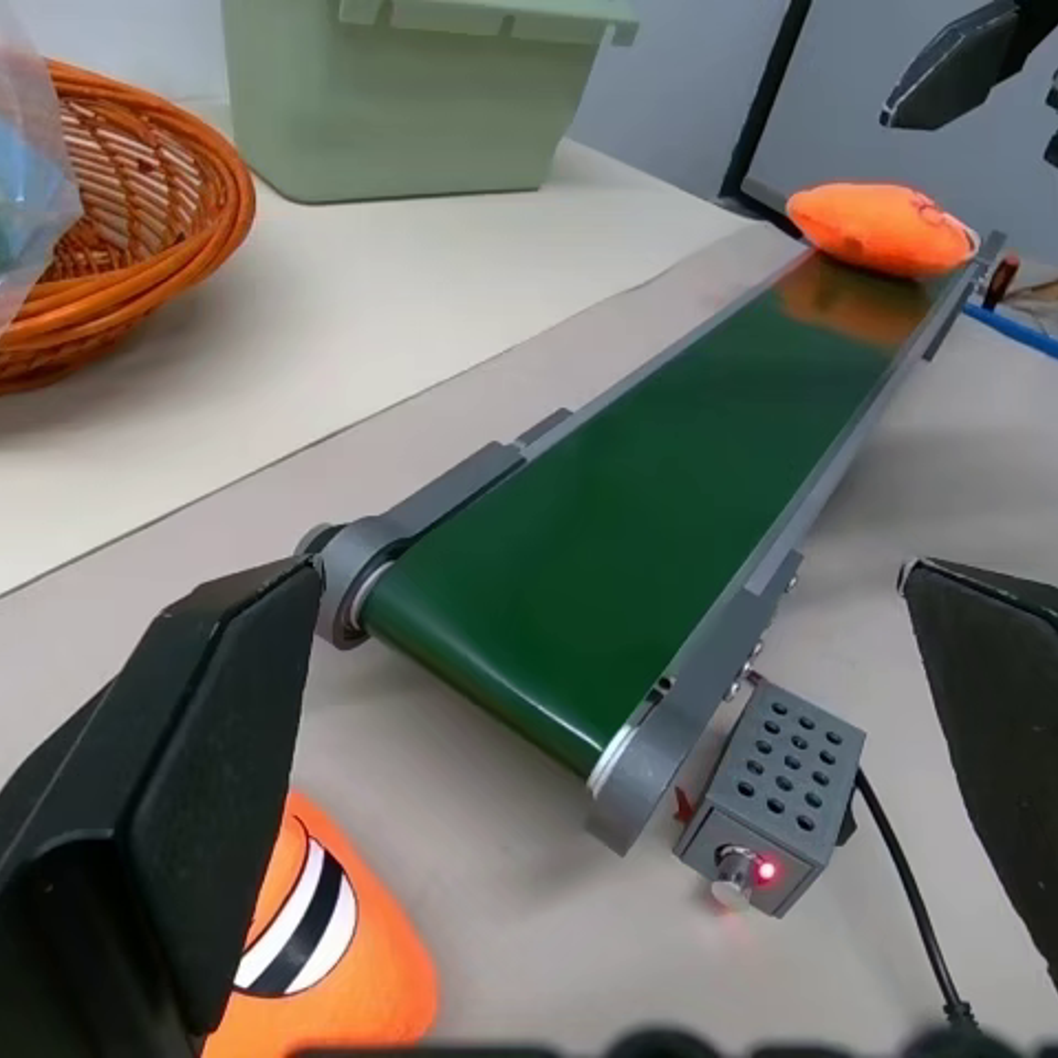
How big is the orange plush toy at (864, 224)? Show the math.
Real span ≈ 12.1 cm
Opposite edges: (786, 208), (977, 247)
Span in pixels = √((977 − 786)² + (247 − 208)²) = 195 px
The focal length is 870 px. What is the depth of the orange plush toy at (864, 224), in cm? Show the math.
Distance from the camera = focal length × real span / span in pixels = 870 × 12.1 / 195 = 54.0 cm
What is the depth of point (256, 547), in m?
0.319
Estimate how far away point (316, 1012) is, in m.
0.178
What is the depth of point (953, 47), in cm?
23.6
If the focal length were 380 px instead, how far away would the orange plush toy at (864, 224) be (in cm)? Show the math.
Distance from the camera = focal length × real span / span in pixels = 380 × 12.1 / 195 = 23.6 cm
